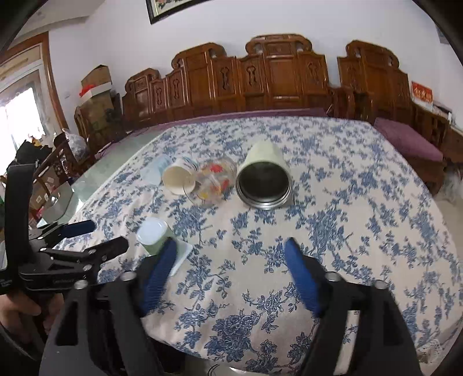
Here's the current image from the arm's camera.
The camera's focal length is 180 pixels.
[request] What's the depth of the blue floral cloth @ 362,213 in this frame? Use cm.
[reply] 24.4
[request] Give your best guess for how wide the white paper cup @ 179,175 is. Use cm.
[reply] 8.7
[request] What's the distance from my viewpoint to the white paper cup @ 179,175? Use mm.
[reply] 356
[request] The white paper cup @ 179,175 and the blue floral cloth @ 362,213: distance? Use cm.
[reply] 35.8
